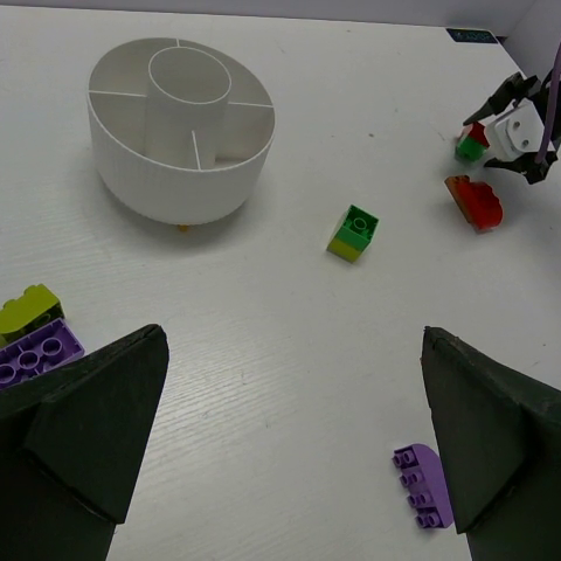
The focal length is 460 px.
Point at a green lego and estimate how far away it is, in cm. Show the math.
Position in the image: (22, 314)
Edge pixels: (13, 301), (28, 332)
Span in pixels = sqrt((28 - 13)^2 + (332 - 301)^2) = 34 px
True span: about 2.4 cm
Distance = focal length * true span / span in pixels = 460 * 2.4 / 34 = 32.5 cm
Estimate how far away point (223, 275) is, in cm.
41.3
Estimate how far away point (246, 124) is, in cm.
40.5
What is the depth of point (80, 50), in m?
0.479
